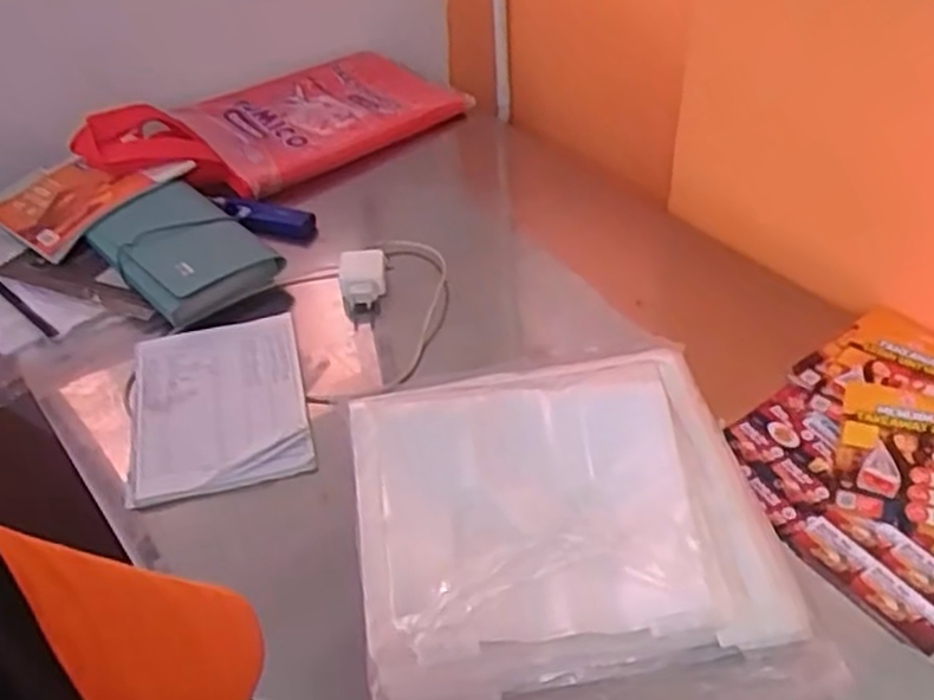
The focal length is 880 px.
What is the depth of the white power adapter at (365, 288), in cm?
95.8
